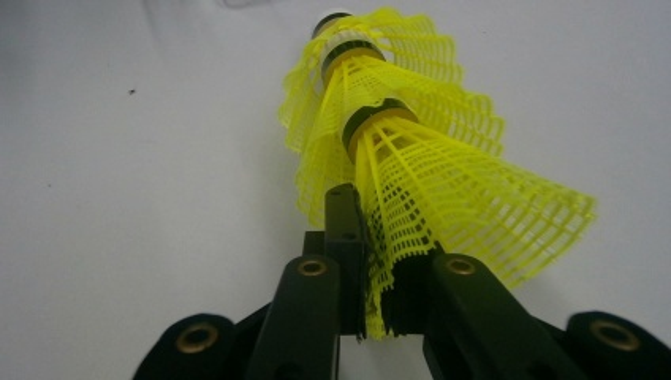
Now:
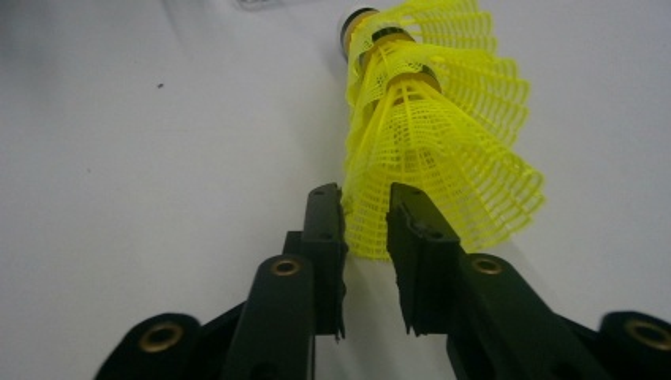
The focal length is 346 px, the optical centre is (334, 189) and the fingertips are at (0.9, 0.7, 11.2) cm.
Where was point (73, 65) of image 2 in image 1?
[46, 68]
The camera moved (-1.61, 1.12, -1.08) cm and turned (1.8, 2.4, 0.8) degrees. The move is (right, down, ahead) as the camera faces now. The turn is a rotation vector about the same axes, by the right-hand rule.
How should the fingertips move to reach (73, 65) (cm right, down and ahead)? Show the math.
In image 1: (46, 68)
Lens distortion: small
With the camera's turn undone = (46, 68) rotated by (-1.8, -2.4, -0.8) degrees = (22, 80)
Parallax in x = 22 - 73 = -51 px
Pixels from centre = 22 - 334 = -312 px
Depth = (focal length × move right - pixels from centre × move ahead) / parallax = (346 × (-1.61) - (-312) × (-1.08)) / (-51) = (-557.06 - 336.96) / (-51) = -894.02 / (-51) = 17.5 cm
Right of the camera ≈ -13.4 cm
Down from the camera ≈ -6.4 cm
Offset = (right, down, depth) - fingertips = (-13.4, -6.4, 17.5) - (0.9, 0.7, 11.2) = (-14.3, -7.1, 6.3) cm
Between the fingers? no
